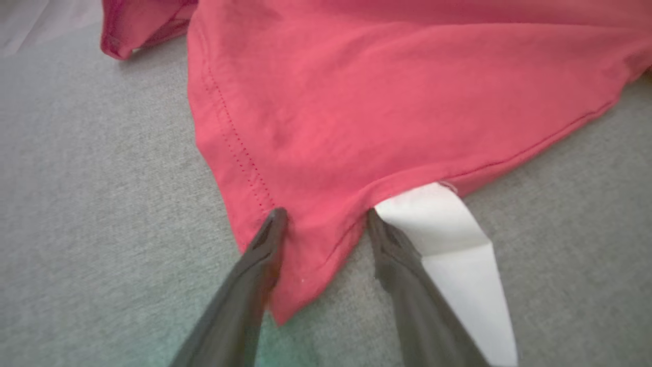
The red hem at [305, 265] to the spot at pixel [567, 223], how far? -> 11cm
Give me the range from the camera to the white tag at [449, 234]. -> 9cm
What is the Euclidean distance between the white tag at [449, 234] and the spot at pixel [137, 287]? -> 12cm
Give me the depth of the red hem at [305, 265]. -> 9cm
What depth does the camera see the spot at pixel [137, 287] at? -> 9cm
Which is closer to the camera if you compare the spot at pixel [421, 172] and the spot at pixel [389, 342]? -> the spot at pixel [389, 342]
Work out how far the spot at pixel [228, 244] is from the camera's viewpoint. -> 10cm
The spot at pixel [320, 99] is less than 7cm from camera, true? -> no
